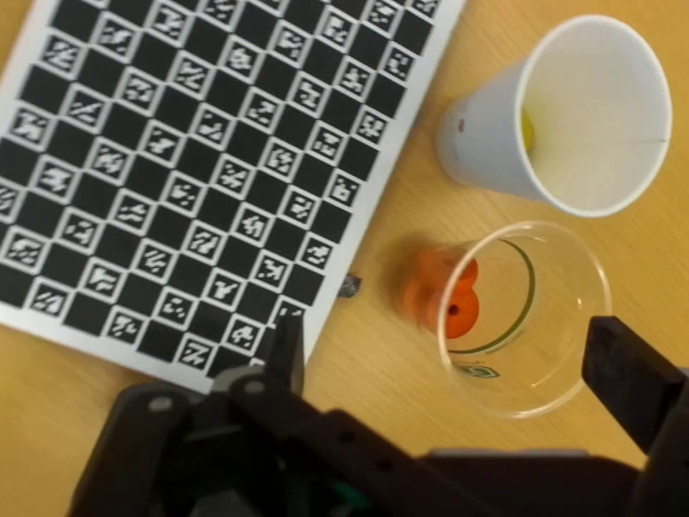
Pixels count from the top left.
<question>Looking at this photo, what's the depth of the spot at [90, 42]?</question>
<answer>Depth: 267mm.</answer>
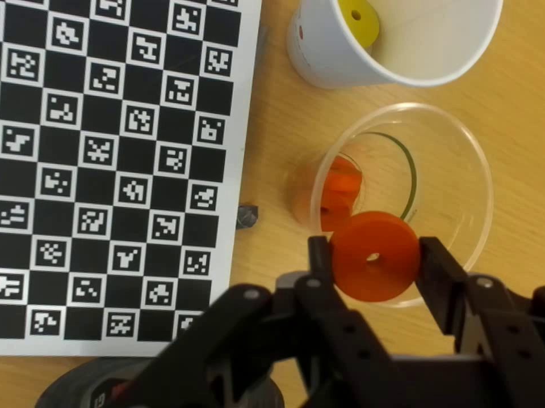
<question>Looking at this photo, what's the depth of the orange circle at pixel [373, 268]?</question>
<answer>Depth: 156mm.</answer>
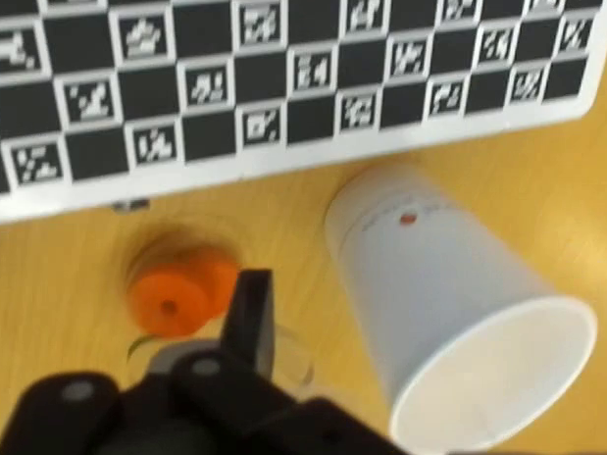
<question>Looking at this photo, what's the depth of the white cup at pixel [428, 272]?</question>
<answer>Depth: 269mm.</answer>
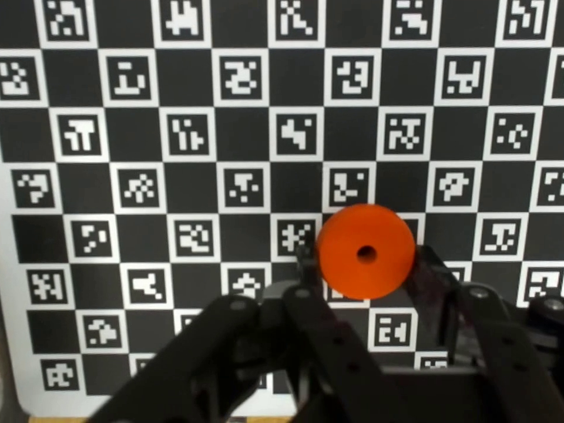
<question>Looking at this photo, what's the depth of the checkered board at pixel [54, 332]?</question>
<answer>Depth: 176mm.</answer>
